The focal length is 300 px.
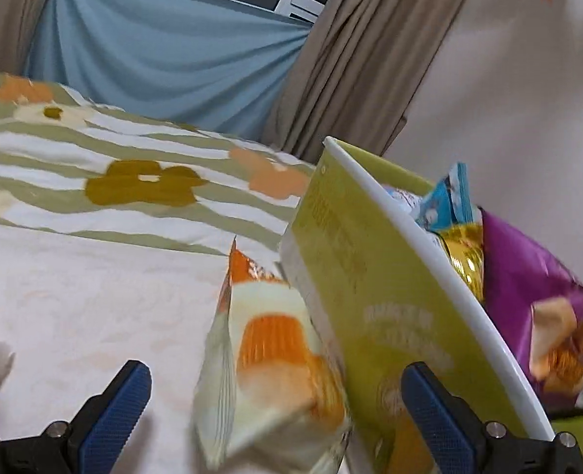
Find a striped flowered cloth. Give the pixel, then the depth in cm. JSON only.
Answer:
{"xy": [77, 150], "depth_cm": 58.9}

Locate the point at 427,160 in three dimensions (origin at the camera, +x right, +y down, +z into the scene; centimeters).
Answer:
(55.0, -32.5, 112.0)

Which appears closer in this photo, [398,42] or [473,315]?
[473,315]

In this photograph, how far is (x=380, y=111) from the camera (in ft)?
4.285

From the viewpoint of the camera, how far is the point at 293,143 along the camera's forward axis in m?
1.323

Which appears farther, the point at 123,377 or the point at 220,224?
the point at 220,224

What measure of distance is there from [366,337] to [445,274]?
5.6 cm

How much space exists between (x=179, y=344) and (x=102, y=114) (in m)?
0.942

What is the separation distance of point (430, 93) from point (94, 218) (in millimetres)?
1332

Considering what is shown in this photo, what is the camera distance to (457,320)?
0.305 ft

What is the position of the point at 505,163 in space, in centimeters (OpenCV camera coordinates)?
(70.1, -26.6, 79.1)

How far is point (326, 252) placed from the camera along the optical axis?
0.190 metres

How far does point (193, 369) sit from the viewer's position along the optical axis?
0.511 ft

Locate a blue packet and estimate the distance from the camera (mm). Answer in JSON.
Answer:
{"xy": [450, 199], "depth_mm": 177}

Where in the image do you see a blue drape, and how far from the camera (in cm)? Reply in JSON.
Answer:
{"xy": [165, 52], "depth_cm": 106.7}

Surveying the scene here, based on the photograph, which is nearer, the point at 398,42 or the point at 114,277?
the point at 114,277

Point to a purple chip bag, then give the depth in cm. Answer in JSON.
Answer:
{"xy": [534, 288], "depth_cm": 11.4}

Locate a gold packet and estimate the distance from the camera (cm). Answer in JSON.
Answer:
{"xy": [465, 253], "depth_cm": 14.0}

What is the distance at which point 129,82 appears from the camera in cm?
108.9

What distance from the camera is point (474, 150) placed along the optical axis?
0.913 m

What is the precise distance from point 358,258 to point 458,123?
113.4 centimetres

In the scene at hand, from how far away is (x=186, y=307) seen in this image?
0.192m

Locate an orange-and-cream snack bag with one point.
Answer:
[273, 371]
